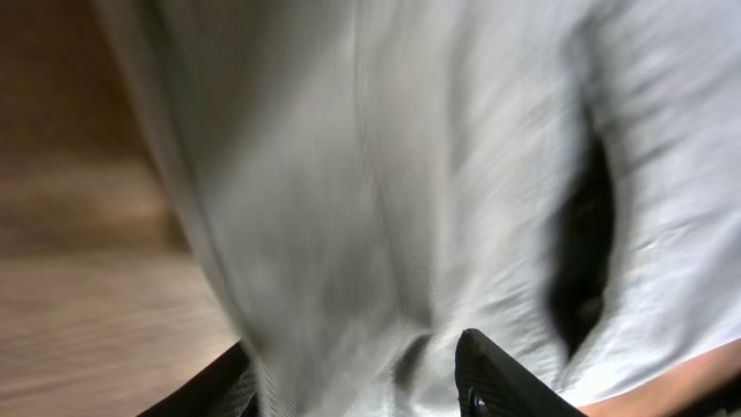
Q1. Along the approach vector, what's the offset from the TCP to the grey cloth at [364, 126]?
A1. The grey cloth at [364, 126] is 2.3 centimetres ahead.

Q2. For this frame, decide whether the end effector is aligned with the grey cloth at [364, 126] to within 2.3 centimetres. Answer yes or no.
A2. No

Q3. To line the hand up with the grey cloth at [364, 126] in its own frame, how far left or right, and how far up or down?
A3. Move the gripper 0.1 centimetres to the left and 4.9 centimetres up.

